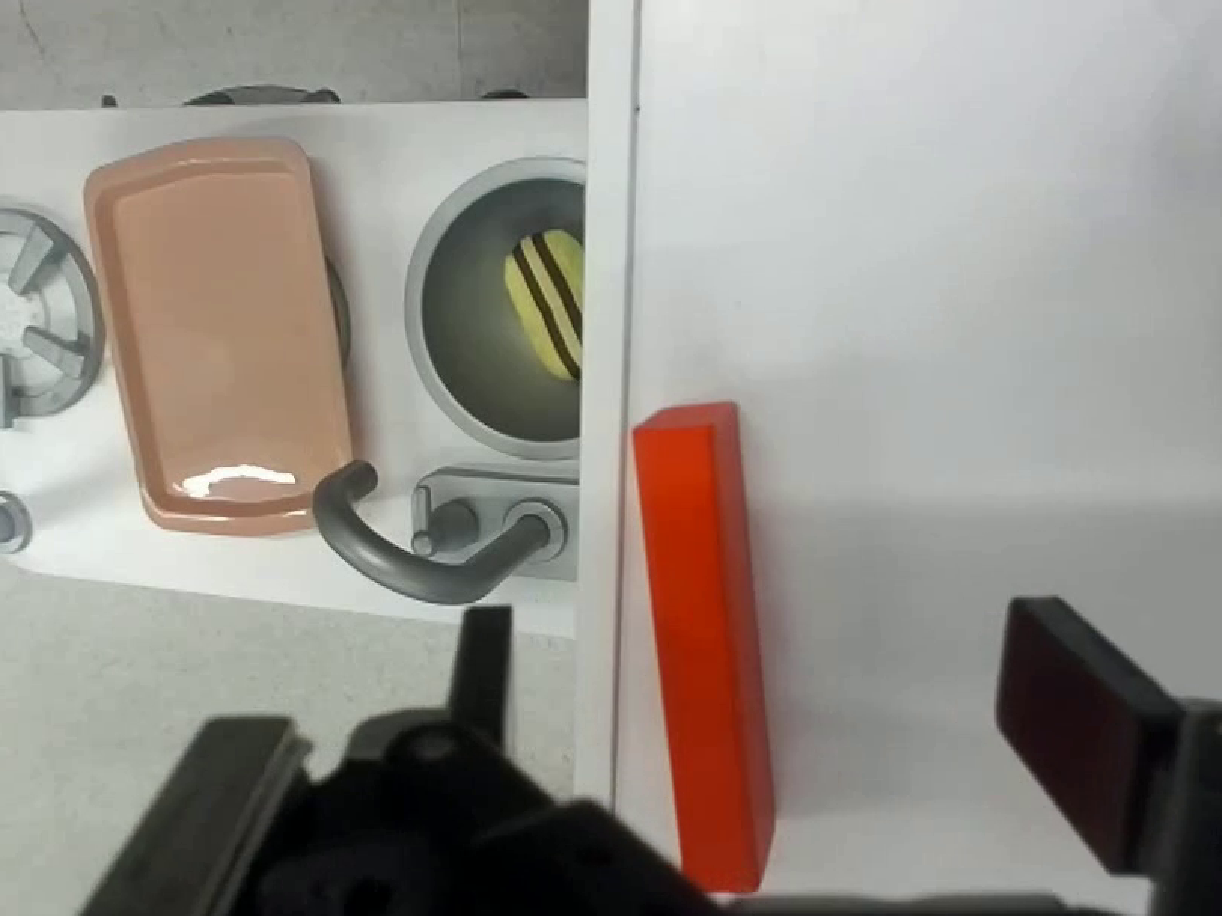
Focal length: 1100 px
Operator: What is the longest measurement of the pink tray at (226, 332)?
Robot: Roughly 9.2 inches
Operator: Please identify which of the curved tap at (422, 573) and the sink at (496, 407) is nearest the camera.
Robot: The curved tap
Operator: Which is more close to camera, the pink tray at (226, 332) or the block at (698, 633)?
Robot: The block
